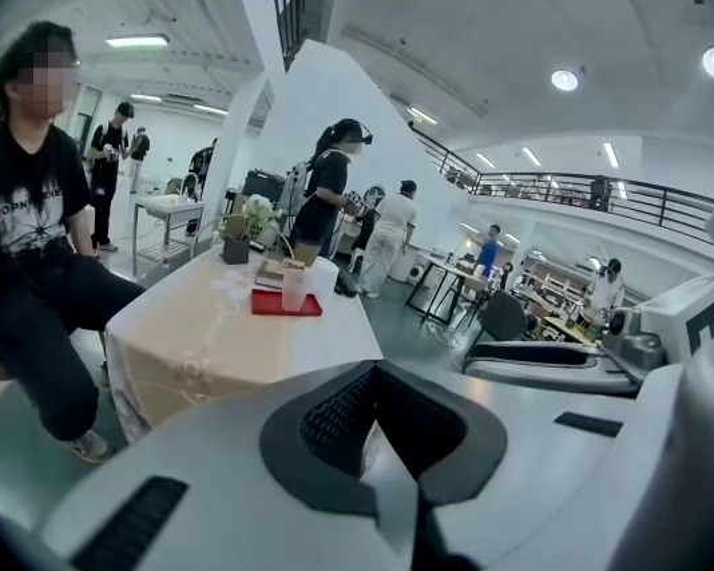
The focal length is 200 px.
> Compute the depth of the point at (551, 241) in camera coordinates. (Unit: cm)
334.4 cm
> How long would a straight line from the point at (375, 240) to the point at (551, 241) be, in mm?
4293 mm
